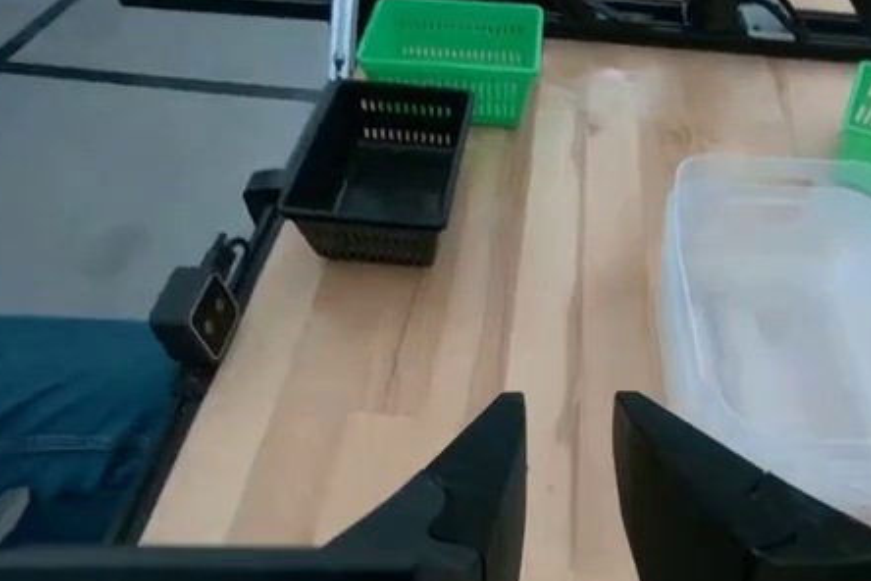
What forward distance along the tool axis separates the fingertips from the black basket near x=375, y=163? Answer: 0.430 m
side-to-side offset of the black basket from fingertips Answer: left: 0.117 m
